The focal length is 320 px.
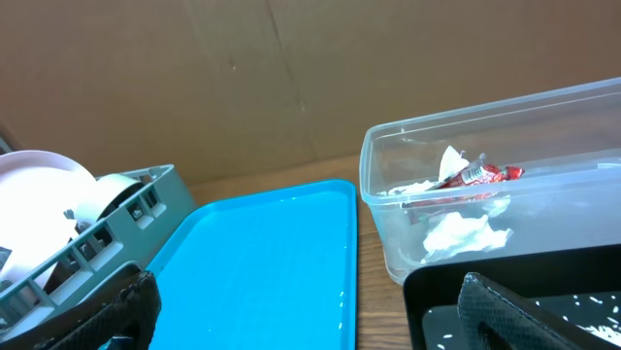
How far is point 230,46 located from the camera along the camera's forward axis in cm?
57.4

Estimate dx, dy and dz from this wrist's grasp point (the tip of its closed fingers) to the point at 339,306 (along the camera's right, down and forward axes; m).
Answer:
(0.031, 0.097, 0.218)

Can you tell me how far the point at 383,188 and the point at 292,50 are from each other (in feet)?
0.986

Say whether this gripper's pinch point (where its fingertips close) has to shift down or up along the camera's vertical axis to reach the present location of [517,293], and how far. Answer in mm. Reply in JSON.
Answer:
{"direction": "down", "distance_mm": 66}

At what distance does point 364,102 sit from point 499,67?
0.225 m

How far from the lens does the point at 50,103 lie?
0.716m

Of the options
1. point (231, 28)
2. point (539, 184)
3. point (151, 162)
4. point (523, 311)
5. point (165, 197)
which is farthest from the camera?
point (151, 162)

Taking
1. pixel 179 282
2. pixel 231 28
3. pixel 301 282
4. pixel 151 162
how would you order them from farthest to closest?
pixel 151 162
pixel 231 28
pixel 179 282
pixel 301 282

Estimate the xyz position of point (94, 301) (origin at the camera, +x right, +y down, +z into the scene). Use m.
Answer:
(-0.049, 0.029, 0.072)

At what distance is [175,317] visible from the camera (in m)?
0.364

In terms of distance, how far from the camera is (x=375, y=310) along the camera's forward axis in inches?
11.83

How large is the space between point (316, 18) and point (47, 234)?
518 mm

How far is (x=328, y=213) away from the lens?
0.466 metres

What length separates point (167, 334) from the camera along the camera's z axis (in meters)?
0.343

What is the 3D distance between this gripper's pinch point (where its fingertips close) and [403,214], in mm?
203

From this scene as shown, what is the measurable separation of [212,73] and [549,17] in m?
0.564

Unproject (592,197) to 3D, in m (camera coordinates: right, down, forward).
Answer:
(0.219, 0.019, 0.240)

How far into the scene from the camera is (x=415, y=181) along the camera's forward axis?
45.0 centimetres

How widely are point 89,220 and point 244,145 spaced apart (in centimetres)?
30.6

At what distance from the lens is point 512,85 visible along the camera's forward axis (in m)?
0.520

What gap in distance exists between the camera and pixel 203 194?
2.213ft

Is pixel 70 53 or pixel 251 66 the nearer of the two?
pixel 251 66

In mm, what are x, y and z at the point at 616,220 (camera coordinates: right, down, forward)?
(246, 37, 249)

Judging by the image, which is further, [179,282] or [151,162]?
[151,162]

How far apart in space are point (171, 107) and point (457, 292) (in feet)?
2.035

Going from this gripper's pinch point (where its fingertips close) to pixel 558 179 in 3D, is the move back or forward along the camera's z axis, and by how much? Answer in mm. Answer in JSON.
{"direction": "forward", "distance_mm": 138}

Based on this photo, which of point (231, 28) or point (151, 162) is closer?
point (231, 28)
